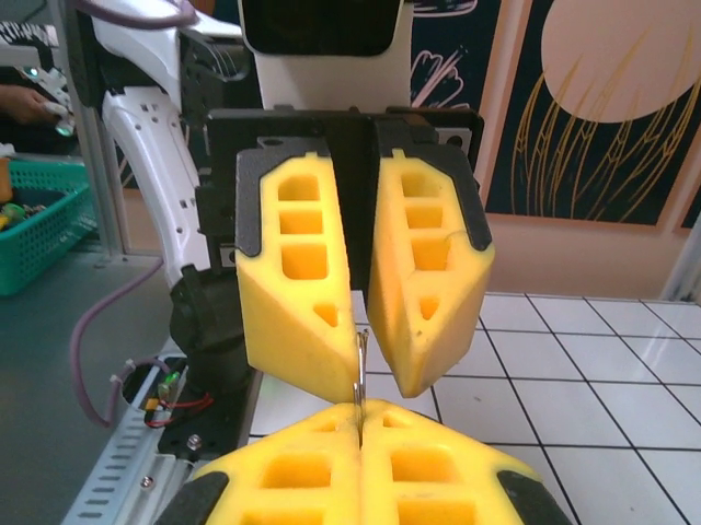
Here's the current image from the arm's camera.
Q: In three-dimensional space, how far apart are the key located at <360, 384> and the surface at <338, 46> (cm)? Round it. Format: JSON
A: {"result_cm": 10}
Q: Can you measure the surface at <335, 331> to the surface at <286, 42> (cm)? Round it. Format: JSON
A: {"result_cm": 9}
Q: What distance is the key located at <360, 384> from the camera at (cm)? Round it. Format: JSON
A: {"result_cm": 9}
